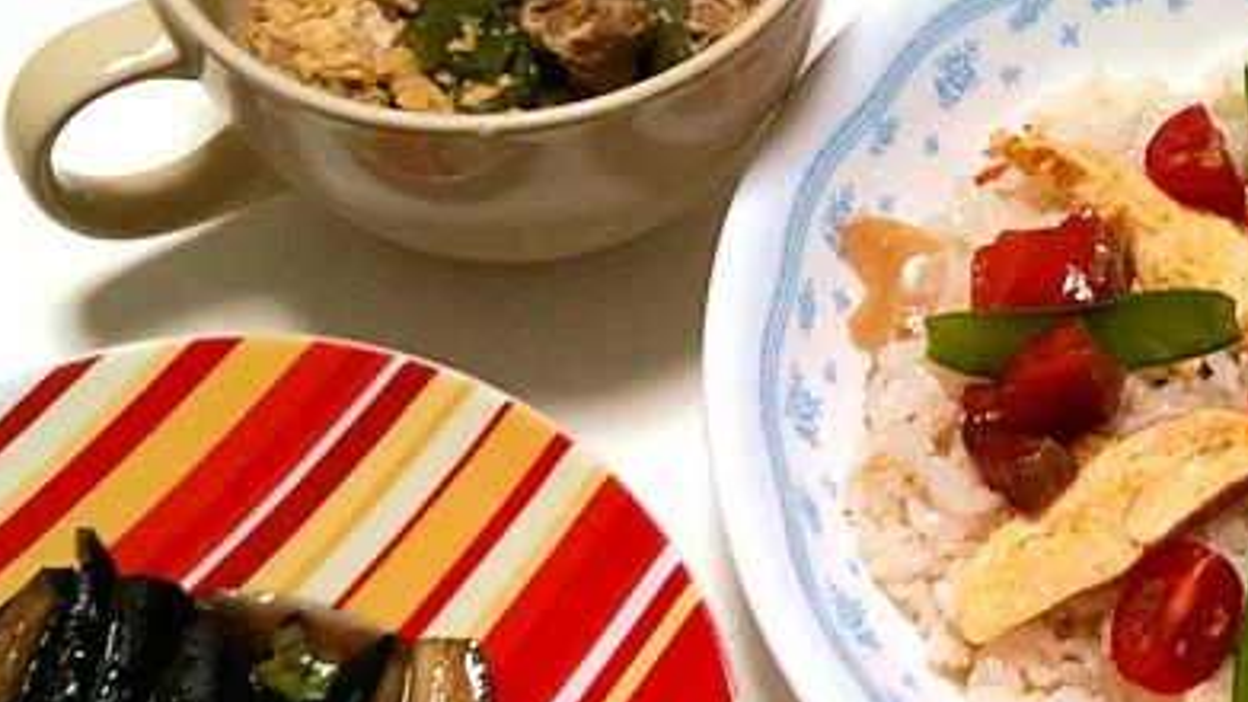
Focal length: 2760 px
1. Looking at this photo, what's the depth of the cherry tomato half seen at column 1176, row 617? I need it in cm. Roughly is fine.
Roughly 51 centimetres from the viewpoint.
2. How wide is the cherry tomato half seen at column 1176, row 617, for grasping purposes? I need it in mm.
Close to 24 millimetres.
